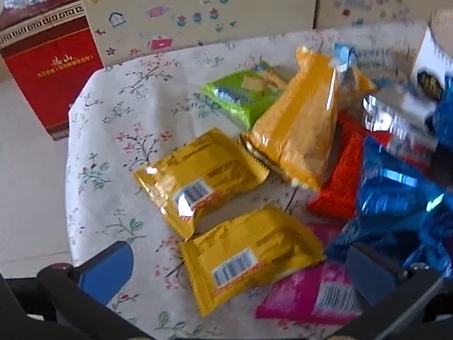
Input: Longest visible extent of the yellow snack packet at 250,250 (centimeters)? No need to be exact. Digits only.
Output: 8
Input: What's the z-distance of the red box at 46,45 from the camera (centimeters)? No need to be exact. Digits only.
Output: 50
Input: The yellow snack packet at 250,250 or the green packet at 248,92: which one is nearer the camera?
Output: yellow snack packet
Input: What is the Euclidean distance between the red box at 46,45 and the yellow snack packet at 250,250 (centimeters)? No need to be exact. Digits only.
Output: 52
